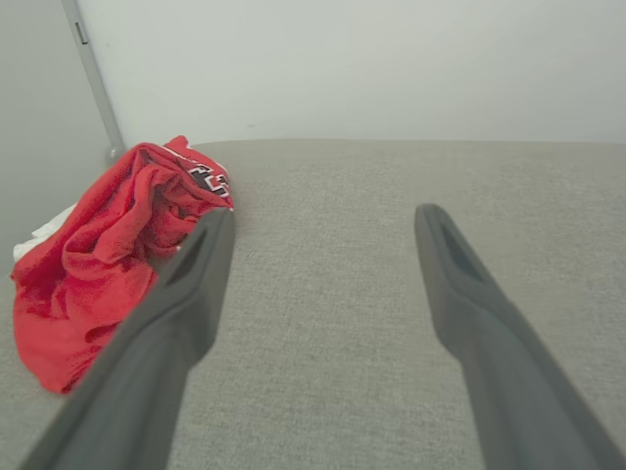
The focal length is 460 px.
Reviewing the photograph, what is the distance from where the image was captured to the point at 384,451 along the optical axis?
215 millimetres

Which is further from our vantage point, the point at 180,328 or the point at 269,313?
the point at 269,313

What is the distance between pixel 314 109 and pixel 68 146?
0.405 m

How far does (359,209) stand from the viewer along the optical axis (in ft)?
1.219

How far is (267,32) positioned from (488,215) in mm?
486

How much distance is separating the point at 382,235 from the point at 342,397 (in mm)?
133

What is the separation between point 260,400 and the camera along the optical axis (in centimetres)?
24.3

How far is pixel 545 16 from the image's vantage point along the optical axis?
0.552 metres

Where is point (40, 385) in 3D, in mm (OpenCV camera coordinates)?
(-152, 83, 268)

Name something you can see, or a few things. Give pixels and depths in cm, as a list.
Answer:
- garment [109, 268]: 29.5 cm

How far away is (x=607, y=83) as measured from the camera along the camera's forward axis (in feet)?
1.887

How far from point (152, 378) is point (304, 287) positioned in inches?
9.13

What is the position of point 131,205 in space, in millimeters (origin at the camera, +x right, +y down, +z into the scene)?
(-121, -20, 311)

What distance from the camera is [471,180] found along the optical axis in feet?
1.280

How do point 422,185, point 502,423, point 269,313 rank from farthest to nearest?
point 422,185 > point 269,313 > point 502,423

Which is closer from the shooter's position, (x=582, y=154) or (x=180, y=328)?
(x=180, y=328)

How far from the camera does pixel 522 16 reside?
0.559 metres

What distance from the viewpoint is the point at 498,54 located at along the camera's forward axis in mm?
594
